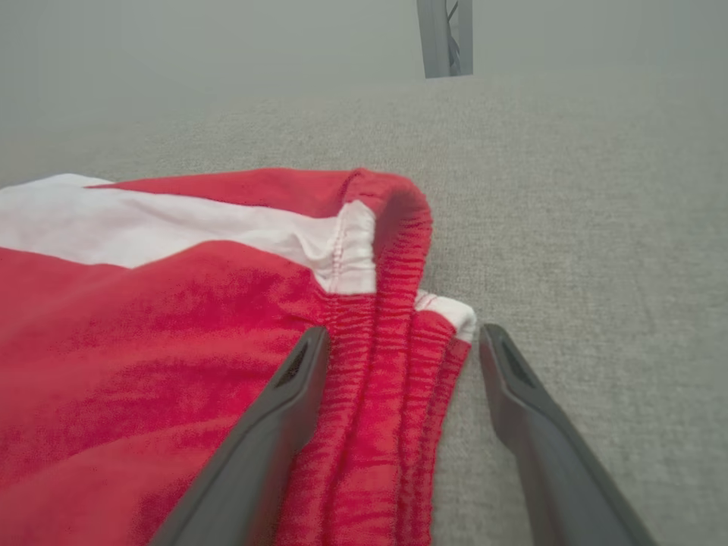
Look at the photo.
Let me know whether the gathered red waistband at pixel 392,363 is farther from the camera than 200 mm.
a. Yes b. No
-> b.
Let me know whether pixel 21,111 is farther from the camera than 2000 mm.
a. No b. Yes
-> a.
Let me know whether pixel 604,477 is farther from the camera than 40 mm.
a. Yes b. No
-> a.
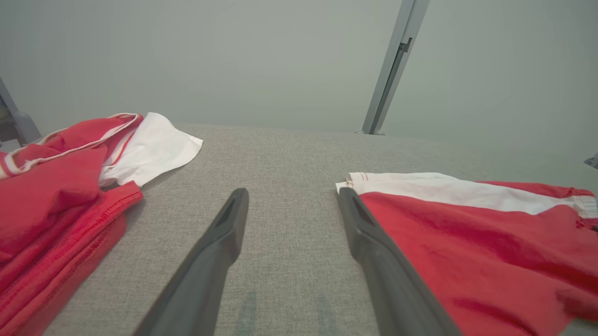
Let me know whether the grey post at pixel 392,70 is farther from the camera than 300 mm.
a. Yes b. No
-> a.
Let me know whether pixel 246,40 is farther from the camera than 870 mm.
a. Yes b. No
-> b.
Let me know whether pixel 92,175 is farther from the camera than 120 mm.
a. No b. Yes
-> b.
